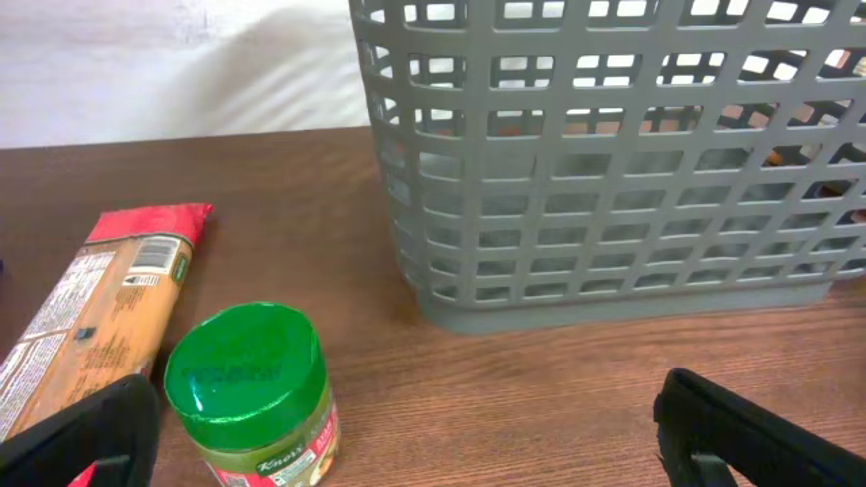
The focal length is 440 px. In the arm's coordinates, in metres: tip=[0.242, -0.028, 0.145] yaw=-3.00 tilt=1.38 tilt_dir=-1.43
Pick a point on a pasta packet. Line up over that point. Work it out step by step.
Pasta packet: at (102, 318)
Spot straight below the gripper: below the picture
Offset right in the picture ≈ -0.214 m
Offset up in the picture ≈ 0.140 m
Picture right, in the arm's axes = (cos(yaw), sin(yaw)) = (cos(-3.00), sin(-3.00)) = (-0.990, -0.141)
Picture up, in the arm's axes = (-sin(yaw), cos(yaw)) = (0.141, -0.990)
Move = offset right · picture right + offset up · picture up = -0.214 · (-0.990, -0.141) + 0.140 · (0.141, -0.990) = (0.232, -0.108) m
New position = tip + move = (0.242, -0.028) + (0.232, -0.108) = (0.474, -0.136) m
Distance to move = √(0.232² + (-0.108)²) = 0.256 m
Lined up already (within 0.02 m)? 0.256 ≥ 0.02, so no
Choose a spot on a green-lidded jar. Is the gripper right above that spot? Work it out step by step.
Green-lidded jar: at (253, 394)
Spot straight below the gripper: below the picture
Offset right in the picture ≈ -0.073 m
Offset up in the picture ≈ 0.051 m
Picture right, in the arm's axes = (cos(yaw), sin(yaw)) = (cos(-3.00), sin(-3.00)) = (-0.990, -0.141)
Picture up, in the arm's axes = (-sin(yaw), cos(yaw)) = (0.141, -0.990)
Move = offset right · picture right + offset up · picture up = -0.073 · (-0.990, -0.141) + 0.051 · (0.141, -0.990) = (0.079, -0.040) m
New position = tip + move = (0.242, -0.028) + (0.079, -0.040) = (0.321, -0.068) m
Distance to move = √(0.079² + (-0.040)²) = 0.089 m
Lined up (within 0.02 m)? 0.089 ≥ 0.02, so no
